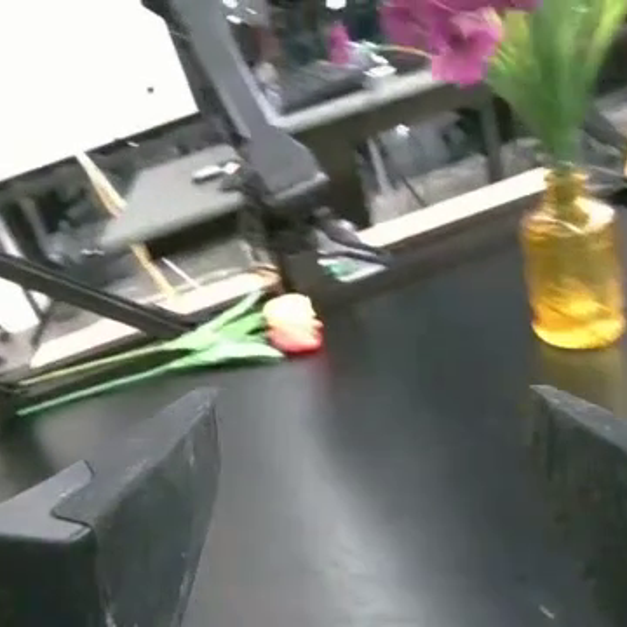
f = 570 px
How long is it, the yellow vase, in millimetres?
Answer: My estimate is 131 mm.
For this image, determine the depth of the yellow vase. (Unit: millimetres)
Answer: Approximately 387 mm.
